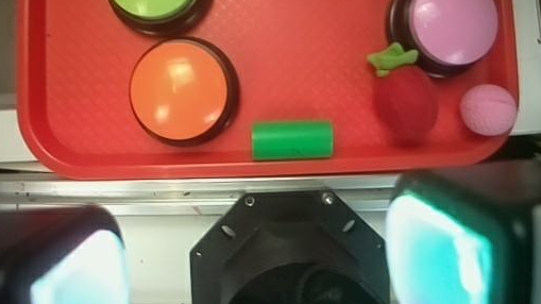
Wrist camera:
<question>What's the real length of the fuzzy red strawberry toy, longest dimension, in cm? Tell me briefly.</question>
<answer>Probably 7.1 cm.</answer>
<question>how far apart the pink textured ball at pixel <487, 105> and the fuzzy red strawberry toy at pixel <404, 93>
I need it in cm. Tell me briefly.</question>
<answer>6.8 cm</answer>
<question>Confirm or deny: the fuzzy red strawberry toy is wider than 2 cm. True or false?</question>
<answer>true</answer>
